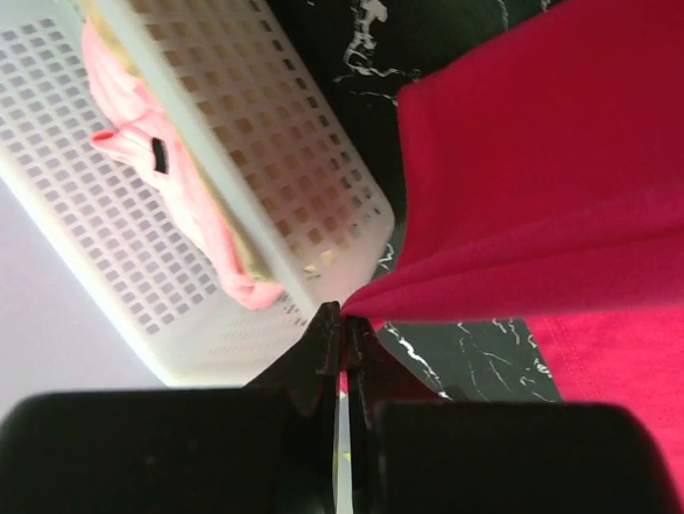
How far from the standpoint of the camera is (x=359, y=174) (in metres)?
0.235

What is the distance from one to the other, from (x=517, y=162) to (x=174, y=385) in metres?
0.294

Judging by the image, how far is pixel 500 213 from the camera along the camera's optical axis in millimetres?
194

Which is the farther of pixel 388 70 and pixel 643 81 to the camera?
pixel 388 70

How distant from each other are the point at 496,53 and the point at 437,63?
0.029 meters

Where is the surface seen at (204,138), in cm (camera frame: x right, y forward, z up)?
(-4.7, 15.5, 4.0)

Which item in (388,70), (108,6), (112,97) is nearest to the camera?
(108,6)

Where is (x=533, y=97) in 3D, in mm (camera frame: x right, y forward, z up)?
(76, 178, 64)

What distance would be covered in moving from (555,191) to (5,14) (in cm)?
39.7

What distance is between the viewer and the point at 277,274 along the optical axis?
0.164 m

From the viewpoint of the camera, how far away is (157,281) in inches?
14.49

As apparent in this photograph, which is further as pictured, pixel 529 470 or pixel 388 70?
pixel 388 70

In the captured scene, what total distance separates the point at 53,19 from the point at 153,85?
0.283m

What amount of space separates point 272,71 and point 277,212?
7.5 centimetres

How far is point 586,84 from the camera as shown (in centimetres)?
16.6

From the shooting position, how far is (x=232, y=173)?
155 millimetres

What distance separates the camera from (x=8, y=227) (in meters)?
0.332

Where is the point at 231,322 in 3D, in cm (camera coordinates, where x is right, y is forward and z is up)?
(-8.6, 35.6, -5.1)

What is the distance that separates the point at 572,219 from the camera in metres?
0.158

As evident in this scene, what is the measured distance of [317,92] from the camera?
0.232 metres

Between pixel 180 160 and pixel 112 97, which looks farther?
pixel 112 97

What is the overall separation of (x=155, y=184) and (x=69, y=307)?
0.370 feet

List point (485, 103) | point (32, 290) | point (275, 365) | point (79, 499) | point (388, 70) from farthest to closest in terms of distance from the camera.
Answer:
point (32, 290) > point (388, 70) > point (485, 103) > point (275, 365) > point (79, 499)
